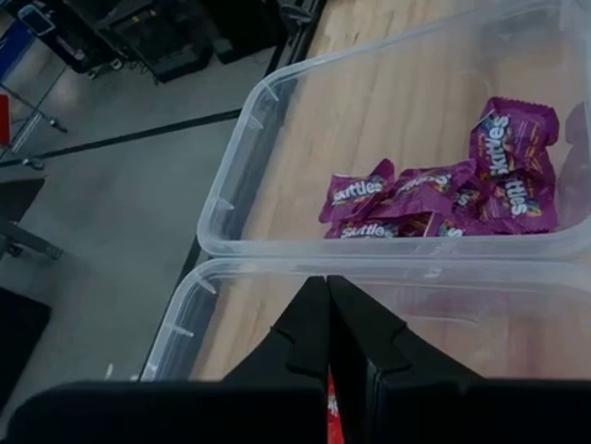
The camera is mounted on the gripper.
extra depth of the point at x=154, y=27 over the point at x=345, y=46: 1.98 m
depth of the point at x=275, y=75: 0.37 m
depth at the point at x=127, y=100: 3.14 m
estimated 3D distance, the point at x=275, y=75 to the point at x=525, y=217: 0.24 m
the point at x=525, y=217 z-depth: 0.31 m
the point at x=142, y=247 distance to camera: 2.04 m
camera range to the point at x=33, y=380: 1.91 m
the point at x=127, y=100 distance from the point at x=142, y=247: 1.65 m
